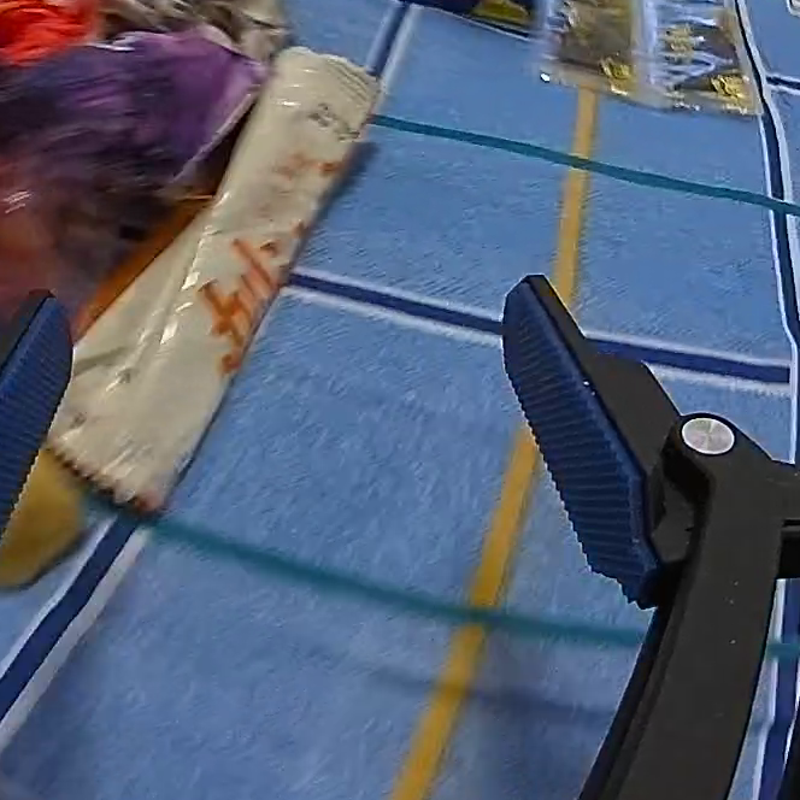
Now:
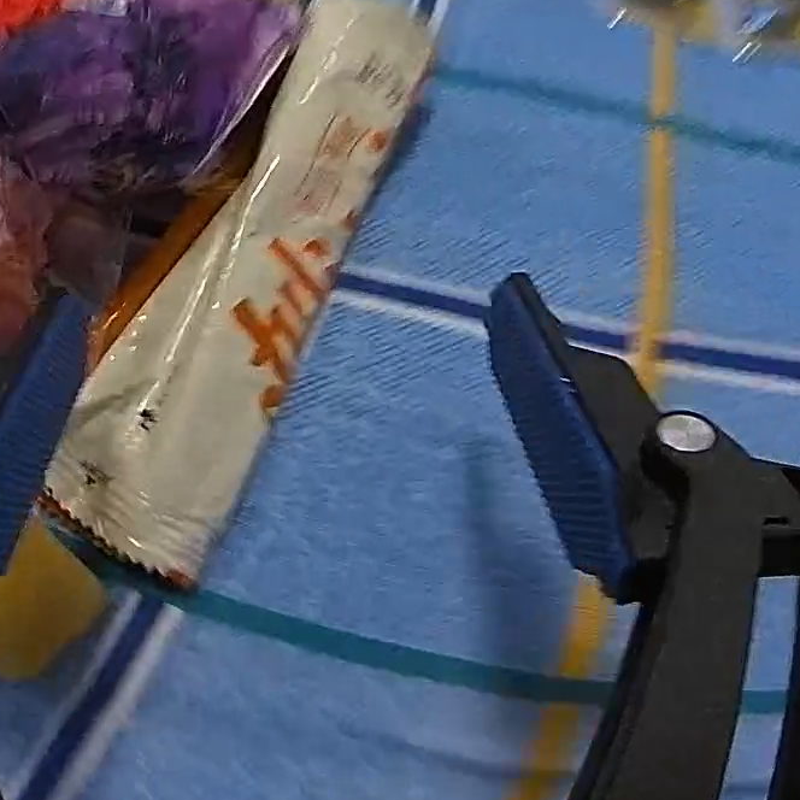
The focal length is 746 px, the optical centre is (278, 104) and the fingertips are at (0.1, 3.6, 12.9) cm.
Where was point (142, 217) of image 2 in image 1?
[127, 226]
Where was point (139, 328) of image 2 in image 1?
[122, 305]
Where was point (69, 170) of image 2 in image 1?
[74, 170]
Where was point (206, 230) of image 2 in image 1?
[180, 236]
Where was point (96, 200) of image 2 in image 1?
[91, 211]
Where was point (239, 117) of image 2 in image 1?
[211, 143]
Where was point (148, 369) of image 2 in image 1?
[129, 337]
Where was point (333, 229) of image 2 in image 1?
[286, 235]
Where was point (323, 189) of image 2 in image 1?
[278, 203]
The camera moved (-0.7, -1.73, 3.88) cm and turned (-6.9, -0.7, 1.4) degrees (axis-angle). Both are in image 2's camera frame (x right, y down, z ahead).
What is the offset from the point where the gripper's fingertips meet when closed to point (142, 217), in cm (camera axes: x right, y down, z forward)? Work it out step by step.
In image 1: (127, 226)
Lens distortion: small
Without the rotation = (127, 226) rotated by (6.9, 0.7, -1.4) degrees = (140, 138)
Shift in y = 138 - 217 = -79 px
Pixels from centre = 138 - 104 = 34 px
Depth = (focal length * move down - pixels from centre * move ahead) / shift = (746 * (-1.73) - 34 * 3.88) / (-79) = (-1290.58 - 131.92) / (-79) = -1422.5 / (-79) = 18.0 cm
Right of the camera = (x - centre x) * depth / focal length = (142 - 278) * 18.0 / 746 = -3.3 cm
Down from the camera = (y - centre y) * depth / focal length = (217 - 104) * 18.0 / 746 = 2.7 cm
From the fingertips = (right, down, depth) - fingertips = (-3.3, 2.7, 18.0) - (0.1, 3.6, 12.9) = (-3.4, -0.9, 5.1) cm
If I closed now, would that point be between the fingertips? no
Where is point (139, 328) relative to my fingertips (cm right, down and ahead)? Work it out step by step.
In image 1: (122, 305)
Lens distortion: small
Without the rotation = (122, 305) rotated by (6.9, 0.7, -1.4) degrees = (139, 214)
Shift in y = 214 - 328 = -114 px
Pixels from centre = 214 - 104 = 110 px
Depth = (focal length * move down - pixels from centre * move ahead) / shift = (746 * (-1.73) - 110 * 3.88) / (-114) = (-1290.58 - 426.8) / (-114) = -1717.38 / (-114) = 15.1 cm
Right of the camera: about -3.0 cm
Down from the camera: about 4.7 cm
From the fingertips = (right, down, depth) - fingertips = (-3.0, 4.7, 15.1) - (0.1, 3.6, 12.9) = (-3.1, 1.1, 2.2) cm
If I closed now, would that point be between the fingertips? no
